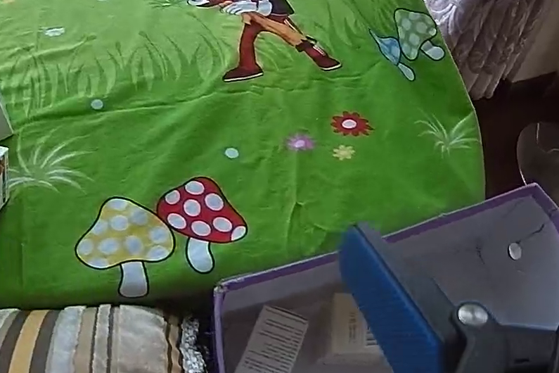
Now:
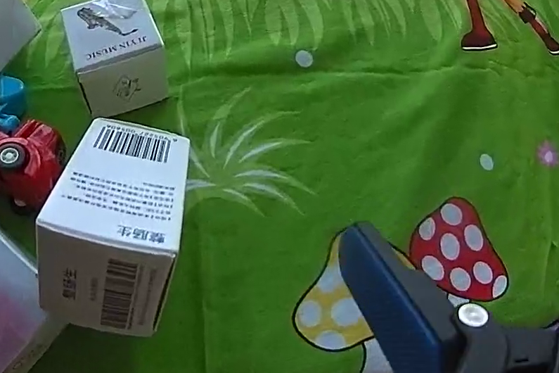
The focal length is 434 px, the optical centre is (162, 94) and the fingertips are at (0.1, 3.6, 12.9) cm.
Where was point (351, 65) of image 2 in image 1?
[130, 104]
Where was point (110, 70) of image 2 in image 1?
out of view
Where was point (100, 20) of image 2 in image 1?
out of view
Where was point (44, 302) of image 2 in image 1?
out of view
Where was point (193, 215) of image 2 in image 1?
[19, 195]
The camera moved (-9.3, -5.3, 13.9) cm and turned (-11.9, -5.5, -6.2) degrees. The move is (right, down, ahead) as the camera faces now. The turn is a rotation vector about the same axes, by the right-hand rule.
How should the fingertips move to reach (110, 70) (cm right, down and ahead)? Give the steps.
In image 1: out of view, so can't triangulate
Depth by eye ≈ 18.4 cm
Right of the camera = (x - centre x) * depth / focal length = (110 - 162) * 18.4 / 434 = -2.2 cm
Down from the camera = (y - centre y) * depth / focal length = (70 - 94) * 18.4 / 434 = -1.0 cm
From the fingertips = (right, down, depth) - fingertips = (-2.2, -1.0, 18.4) - (0.1, 3.6, 12.9) = (-2.3, -4.6, 5.5) cm
Between the fingers? no
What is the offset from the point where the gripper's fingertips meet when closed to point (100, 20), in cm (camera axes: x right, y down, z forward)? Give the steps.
In image 1: out of view, so can't triangulate
Depth by eye ≈ 19.3 cm
Right of the camera = (x - centre x) * depth / focal length = (100 - 162) * 19.3 / 434 = -2.8 cm
Down from the camera = (y - centre y) * depth / focal length = (20 - 94) * 19.3 / 434 = -3.3 cm
From the fingertips = (right, down, depth) - fingertips = (-2.8, -3.3, 19.3) - (0.1, 3.6, 12.9) = (-2.9, -6.9, 6.4) cm
Between the fingers? no
